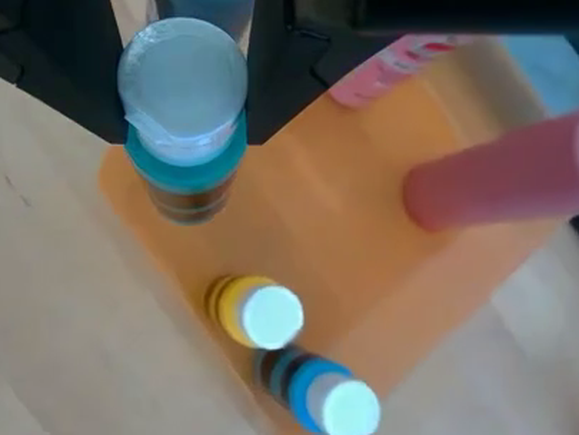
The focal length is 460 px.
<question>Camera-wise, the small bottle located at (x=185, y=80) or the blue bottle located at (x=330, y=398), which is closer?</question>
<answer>The small bottle</answer>
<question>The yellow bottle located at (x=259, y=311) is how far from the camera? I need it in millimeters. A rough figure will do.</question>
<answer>~197mm</answer>
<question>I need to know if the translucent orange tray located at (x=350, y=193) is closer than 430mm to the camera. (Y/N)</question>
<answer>Y</answer>
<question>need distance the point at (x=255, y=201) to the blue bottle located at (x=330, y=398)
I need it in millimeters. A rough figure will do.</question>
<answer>~140mm</answer>
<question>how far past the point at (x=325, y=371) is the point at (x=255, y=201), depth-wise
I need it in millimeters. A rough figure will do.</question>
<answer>~80mm</answer>
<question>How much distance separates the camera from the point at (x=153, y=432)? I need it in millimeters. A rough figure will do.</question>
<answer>~270mm</answer>
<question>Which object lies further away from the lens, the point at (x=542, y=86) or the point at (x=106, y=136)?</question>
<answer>The point at (x=542, y=86)</answer>
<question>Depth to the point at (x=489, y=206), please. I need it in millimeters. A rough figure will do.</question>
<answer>~278mm</answer>
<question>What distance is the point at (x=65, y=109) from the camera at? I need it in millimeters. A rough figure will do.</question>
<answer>~80mm</answer>
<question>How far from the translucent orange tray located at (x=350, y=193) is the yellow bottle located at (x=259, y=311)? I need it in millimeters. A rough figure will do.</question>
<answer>~155mm</answer>
